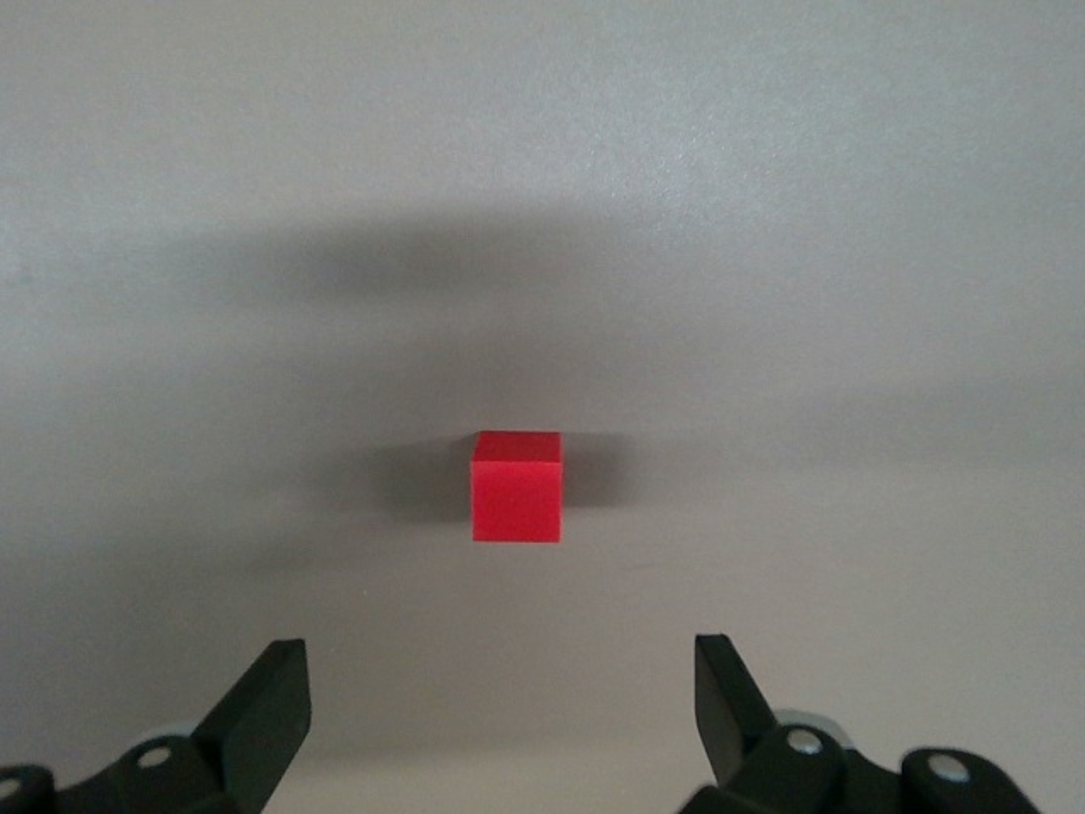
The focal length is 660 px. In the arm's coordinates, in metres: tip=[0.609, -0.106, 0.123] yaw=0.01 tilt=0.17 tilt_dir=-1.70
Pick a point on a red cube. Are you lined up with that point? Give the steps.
Red cube: at (514, 465)
Spot straight below the gripper: (521, 492)
Offset right in the picture ≈ -0.002 m
Offset up in the picture ≈ 0.011 m
Picture right, in the arm's axes = (cos(yaw), sin(yaw)) = (cos(0.01), sin(0.01)) = (1.000, 0.010)
Picture up, in the arm's axes = (-sin(yaw), cos(yaw)) = (-0.010, 1.000)
Move = offset right * picture right + offset up * picture up = -0.002 * (1.000, 0.010) + 0.011 * (-0.010, 1.000) = (-0.002, 0.011) m
Target = tip + move = (0.609, -0.106) + (-0.002, 0.011) = (0.607, -0.095) m
Length of the move = sqrt((-0.002)^2 + 0.011^2) = 0.011 m
Lined up (within 0.02 m)? 0.011 < 0.02, so yes
